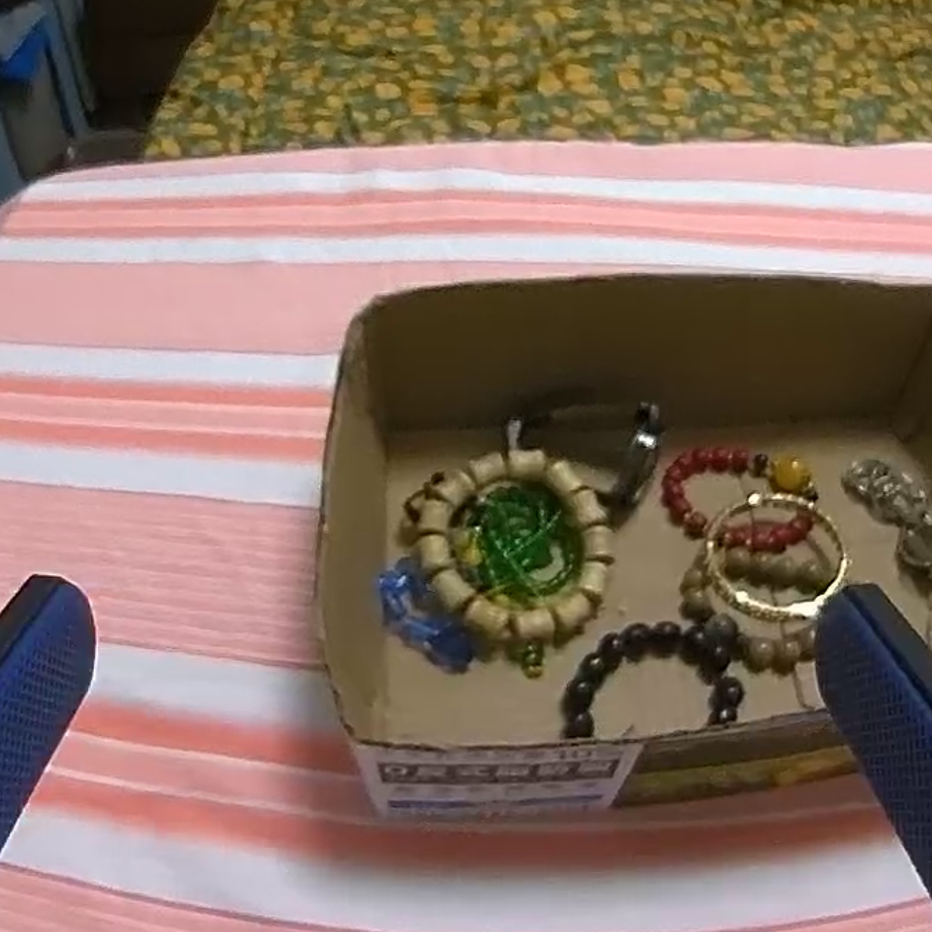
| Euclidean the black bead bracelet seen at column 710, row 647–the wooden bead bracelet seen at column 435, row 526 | 12.3cm |
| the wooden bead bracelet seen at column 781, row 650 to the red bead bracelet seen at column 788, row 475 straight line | 9.2cm |
